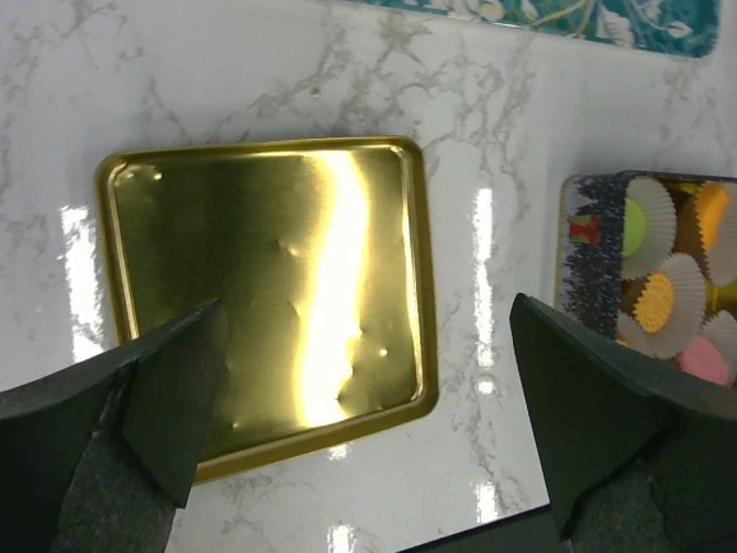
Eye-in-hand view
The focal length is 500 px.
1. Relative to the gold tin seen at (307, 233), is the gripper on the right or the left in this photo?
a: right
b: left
a: right
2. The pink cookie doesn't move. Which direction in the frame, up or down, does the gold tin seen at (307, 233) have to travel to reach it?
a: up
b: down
b: down
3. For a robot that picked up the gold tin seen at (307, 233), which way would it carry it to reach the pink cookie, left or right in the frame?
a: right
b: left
a: right
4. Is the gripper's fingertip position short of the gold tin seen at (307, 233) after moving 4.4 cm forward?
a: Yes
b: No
a: Yes
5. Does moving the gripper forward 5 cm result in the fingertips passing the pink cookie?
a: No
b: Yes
a: No
